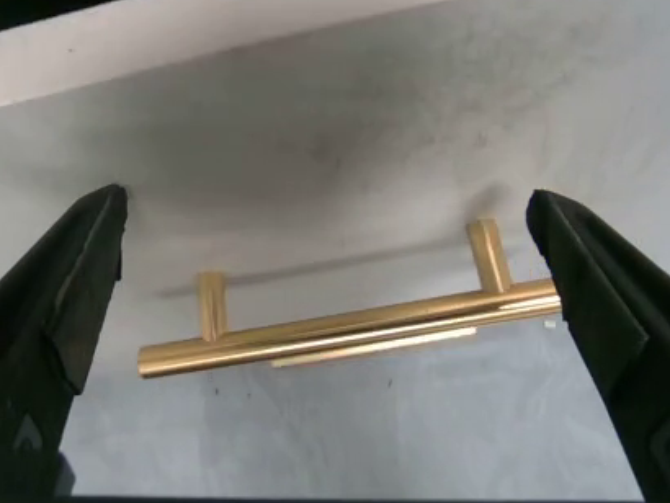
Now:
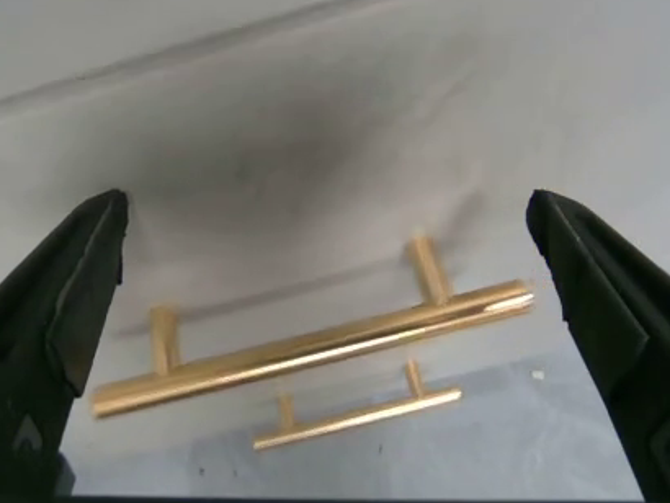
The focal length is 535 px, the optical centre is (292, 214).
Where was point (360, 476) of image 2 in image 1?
[368, 408]
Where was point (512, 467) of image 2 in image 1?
[516, 410]
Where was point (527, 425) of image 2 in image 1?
[534, 372]
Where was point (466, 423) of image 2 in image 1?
[475, 367]
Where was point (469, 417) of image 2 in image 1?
[480, 360]
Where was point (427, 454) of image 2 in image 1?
[435, 393]
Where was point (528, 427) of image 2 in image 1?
[536, 374]
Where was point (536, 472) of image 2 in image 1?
[540, 417]
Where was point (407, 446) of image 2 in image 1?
[416, 384]
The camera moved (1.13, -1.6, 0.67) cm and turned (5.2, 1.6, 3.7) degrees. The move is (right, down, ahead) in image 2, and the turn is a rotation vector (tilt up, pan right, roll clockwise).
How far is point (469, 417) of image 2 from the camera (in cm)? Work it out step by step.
In image 1: (480, 360)
Lens distortion: small
Corrected for the turn = (480, 360) rotated by (-5.2, -1.6, -3.7) degrees = (479, 400)
Disparity in y = 400 - 417 = -17 px
Pixels from centre = 400 - 214 = 186 px
Depth = (focal length * move down - pixels from centre * move ahead) / disparity = (535 * (-1.6) - 186 * 0.67) / (-17) = (-856 - 124.62) / (-17) = -980.62 / (-17) = 57.7 cm
